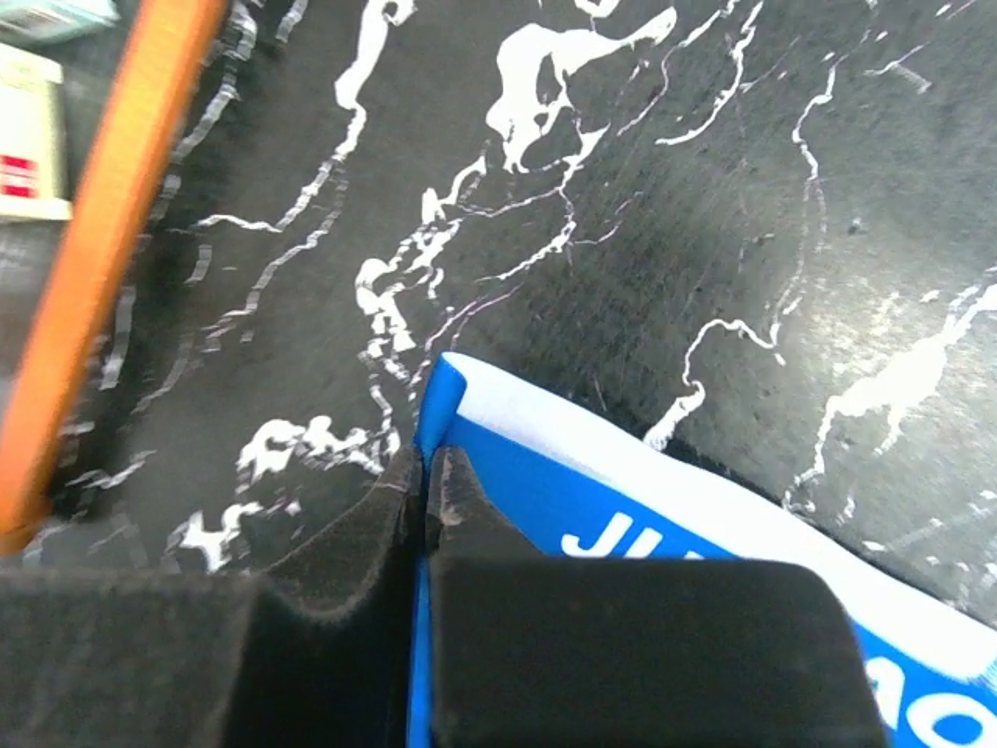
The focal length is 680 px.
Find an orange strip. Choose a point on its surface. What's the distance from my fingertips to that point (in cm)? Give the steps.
Where the fingertips would meet: pixel (428, 461), depth ≈ 14.9 cm
Orange strip: pixel (175, 30), depth ≈ 20.6 cm
Ahead = object depth - fingertip depth = 20.6 - 14.9 = 5.7 cm
Right of the fingertips ≈ -8.1 cm
Down from the fingertips ≈ -12.5 cm
Total distance = sqrt(ahead^2 + right^2 + down^2) = sqrt(5.7^2 + (-8.1)^2 + (-12.5)^2) = 15.9 cm
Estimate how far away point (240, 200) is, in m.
0.234
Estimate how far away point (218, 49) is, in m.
0.229
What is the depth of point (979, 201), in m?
0.157
